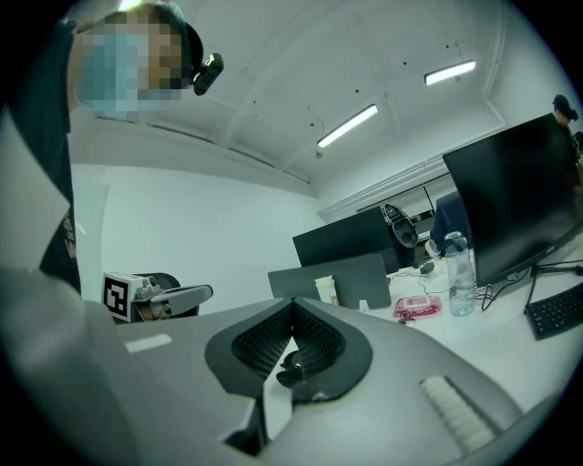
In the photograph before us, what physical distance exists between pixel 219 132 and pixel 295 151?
5.466 feet

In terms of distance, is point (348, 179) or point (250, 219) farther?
point (348, 179)

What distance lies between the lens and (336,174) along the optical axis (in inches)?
134.19

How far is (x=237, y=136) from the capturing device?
2319 mm

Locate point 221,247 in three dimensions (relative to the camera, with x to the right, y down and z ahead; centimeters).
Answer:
(-96.4, 22.4, 170.4)

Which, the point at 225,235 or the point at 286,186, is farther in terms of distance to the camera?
the point at 286,186

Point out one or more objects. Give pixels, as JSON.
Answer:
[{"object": "case", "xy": [296, 365]}]

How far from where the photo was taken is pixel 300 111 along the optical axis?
79.25 inches

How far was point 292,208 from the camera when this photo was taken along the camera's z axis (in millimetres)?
3028

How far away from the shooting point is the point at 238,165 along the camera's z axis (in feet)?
8.090

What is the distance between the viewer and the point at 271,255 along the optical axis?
219.1 cm

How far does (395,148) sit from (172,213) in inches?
161.76

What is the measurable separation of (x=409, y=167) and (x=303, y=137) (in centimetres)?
223.9

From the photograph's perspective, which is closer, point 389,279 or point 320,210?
point 389,279

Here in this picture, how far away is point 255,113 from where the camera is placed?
1.593 meters

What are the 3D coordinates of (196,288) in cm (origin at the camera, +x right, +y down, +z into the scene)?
(-16.0, 9.6, 18.8)

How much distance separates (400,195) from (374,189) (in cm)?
70.2

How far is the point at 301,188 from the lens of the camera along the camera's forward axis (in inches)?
144.43
